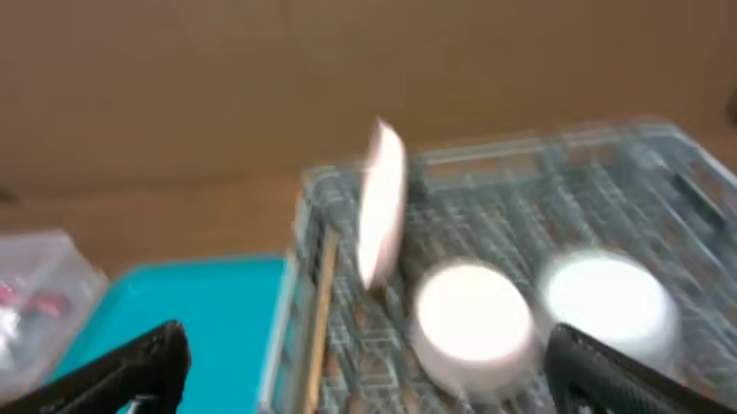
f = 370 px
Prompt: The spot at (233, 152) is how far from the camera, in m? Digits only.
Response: 0.710

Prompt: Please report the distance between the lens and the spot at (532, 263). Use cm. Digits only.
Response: 45.7

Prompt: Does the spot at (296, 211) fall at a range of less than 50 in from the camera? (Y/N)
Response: Y

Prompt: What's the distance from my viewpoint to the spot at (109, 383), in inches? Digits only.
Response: 2.6

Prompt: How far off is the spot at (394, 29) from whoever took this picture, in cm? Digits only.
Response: 54.5

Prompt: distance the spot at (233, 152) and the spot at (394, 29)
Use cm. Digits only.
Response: 37.2

